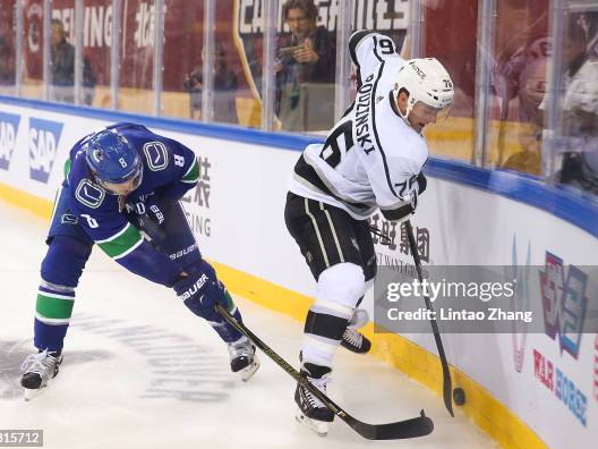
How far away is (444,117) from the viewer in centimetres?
747

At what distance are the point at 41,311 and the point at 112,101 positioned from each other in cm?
777

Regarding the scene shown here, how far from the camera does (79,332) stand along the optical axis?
33.0ft

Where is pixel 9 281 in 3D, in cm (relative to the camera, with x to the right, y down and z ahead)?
(-155, 31, 1236)

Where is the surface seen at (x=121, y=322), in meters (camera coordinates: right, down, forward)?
(-0.81, 0.45, 10.54)

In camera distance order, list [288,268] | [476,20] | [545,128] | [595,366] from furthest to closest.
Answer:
[288,268], [476,20], [545,128], [595,366]

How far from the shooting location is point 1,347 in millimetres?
9523

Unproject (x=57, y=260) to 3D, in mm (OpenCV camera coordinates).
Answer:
(-835, 123, 7985)

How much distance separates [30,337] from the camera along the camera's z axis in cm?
990

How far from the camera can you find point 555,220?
21.4 ft

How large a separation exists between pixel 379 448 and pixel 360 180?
3.53 ft

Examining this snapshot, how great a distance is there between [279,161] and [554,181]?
4.57m

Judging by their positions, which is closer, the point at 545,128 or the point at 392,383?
the point at 545,128

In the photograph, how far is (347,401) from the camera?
8.20 m

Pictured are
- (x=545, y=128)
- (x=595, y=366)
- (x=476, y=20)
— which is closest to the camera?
(x=595, y=366)

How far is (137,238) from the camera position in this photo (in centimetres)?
740

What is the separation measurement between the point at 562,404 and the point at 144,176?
83.8 inches

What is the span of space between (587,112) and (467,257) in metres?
1.95

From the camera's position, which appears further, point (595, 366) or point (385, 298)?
point (385, 298)

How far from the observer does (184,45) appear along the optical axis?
14.0 meters

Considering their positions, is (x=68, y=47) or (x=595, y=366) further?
(x=68, y=47)

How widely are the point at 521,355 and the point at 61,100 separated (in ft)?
35.4

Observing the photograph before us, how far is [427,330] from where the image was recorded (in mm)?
8678
